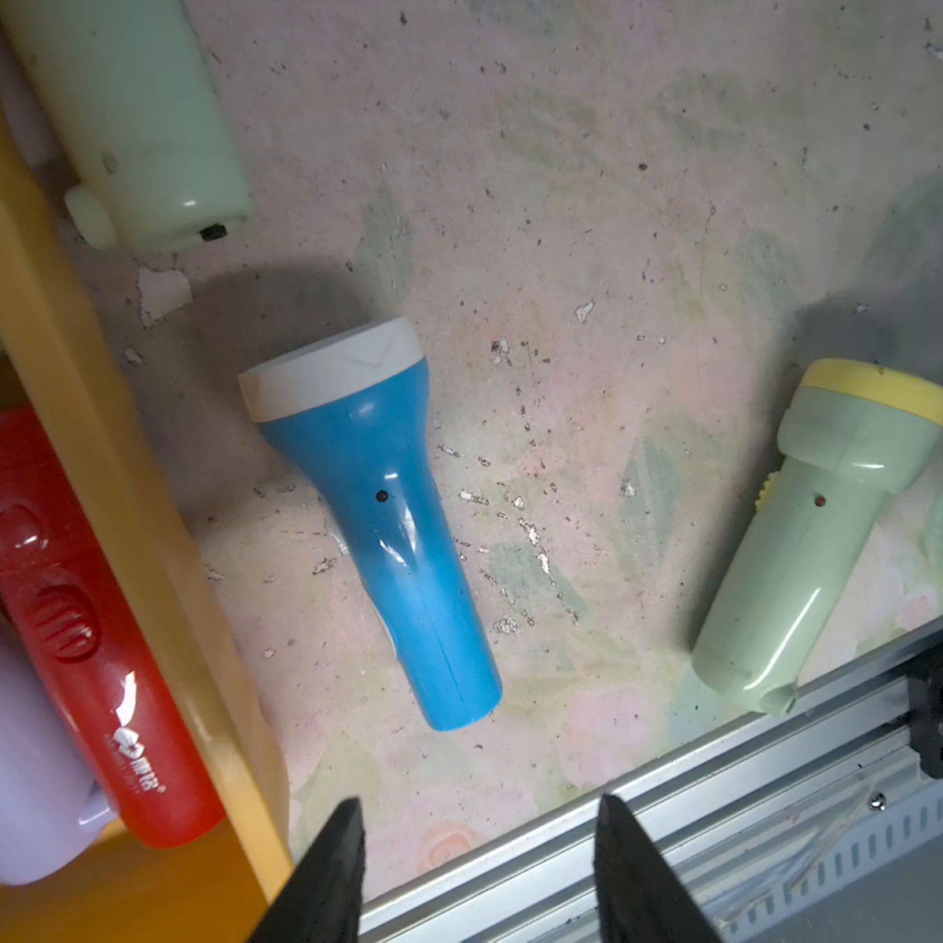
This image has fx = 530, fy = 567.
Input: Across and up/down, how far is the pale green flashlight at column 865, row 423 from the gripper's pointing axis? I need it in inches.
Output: right by 5.0 inches, up by 1.2 inches
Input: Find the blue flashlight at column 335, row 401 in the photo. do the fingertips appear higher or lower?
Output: lower
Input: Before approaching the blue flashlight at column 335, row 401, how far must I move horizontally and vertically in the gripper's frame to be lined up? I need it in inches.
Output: left by 1.3 inches, up by 2.1 inches
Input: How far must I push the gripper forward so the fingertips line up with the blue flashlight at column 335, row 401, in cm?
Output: 5.8 centimetres
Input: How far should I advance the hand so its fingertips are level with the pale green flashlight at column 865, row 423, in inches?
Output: 4.1 inches
